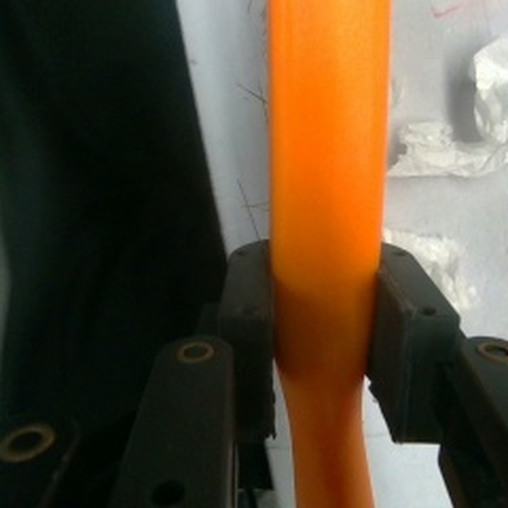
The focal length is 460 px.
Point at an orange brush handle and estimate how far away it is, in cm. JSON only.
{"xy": [329, 32], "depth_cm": 7.8}
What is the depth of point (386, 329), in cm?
8.4
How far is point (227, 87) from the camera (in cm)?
17.4
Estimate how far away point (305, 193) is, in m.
0.085
